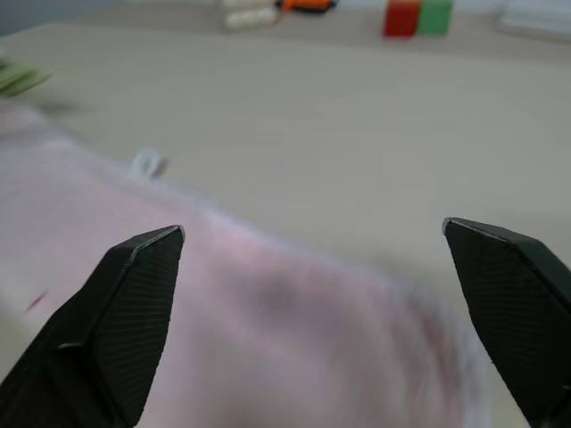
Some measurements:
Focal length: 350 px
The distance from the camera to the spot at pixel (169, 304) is 8.8 cm.
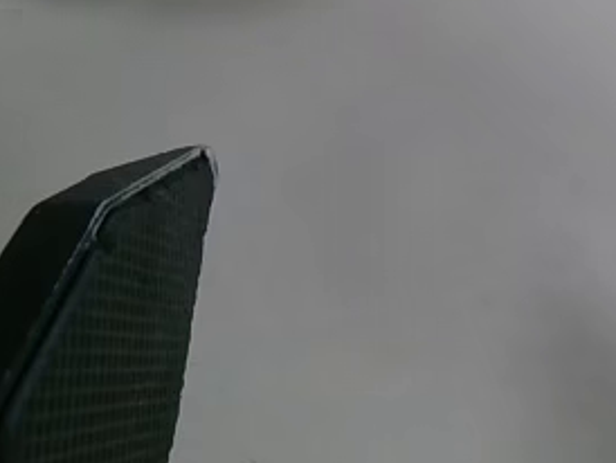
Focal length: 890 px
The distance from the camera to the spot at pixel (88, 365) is 7.2 cm.
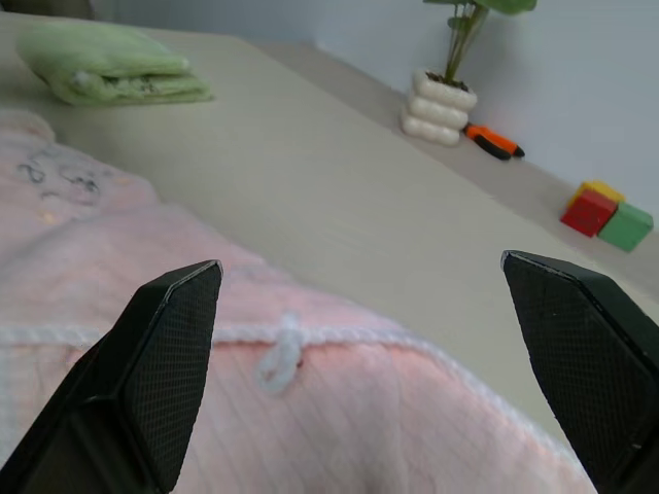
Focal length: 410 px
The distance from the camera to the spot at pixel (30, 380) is 17.6 cm.
